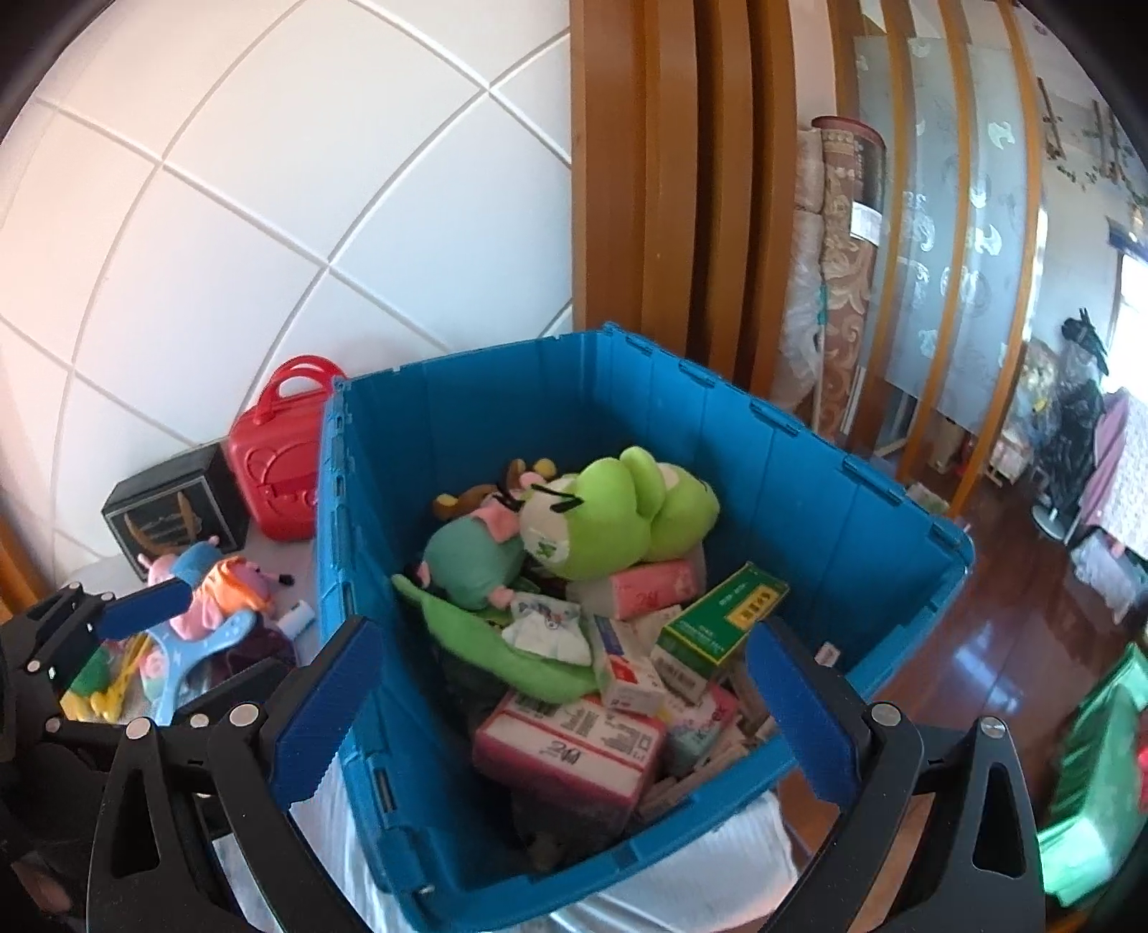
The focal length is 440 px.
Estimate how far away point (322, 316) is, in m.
0.635
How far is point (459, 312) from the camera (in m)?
0.740
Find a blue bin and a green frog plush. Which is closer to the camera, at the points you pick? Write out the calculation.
Blue bin: pixel (870, 568), depth: about 29.8 cm
Green frog plush: pixel (611, 516), depth: about 36.3 cm
Comparison: 29.8 < 36.3
Closer to the camera: blue bin
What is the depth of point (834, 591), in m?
0.334
